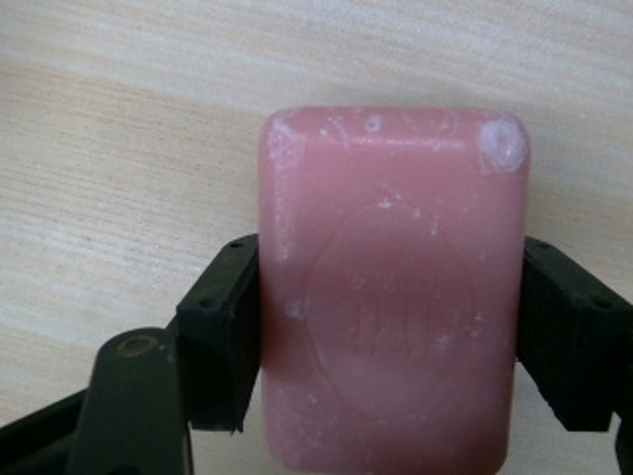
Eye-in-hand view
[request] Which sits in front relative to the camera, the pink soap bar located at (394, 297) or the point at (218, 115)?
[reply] the pink soap bar located at (394, 297)
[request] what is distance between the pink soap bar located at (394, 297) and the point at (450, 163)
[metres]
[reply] 0.024 m
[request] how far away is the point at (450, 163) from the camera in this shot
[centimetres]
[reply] 6.9 cm
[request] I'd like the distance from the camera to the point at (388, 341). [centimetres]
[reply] 7.4 cm
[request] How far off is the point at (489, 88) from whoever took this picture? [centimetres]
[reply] 11.0 cm
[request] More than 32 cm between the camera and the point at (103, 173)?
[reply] no
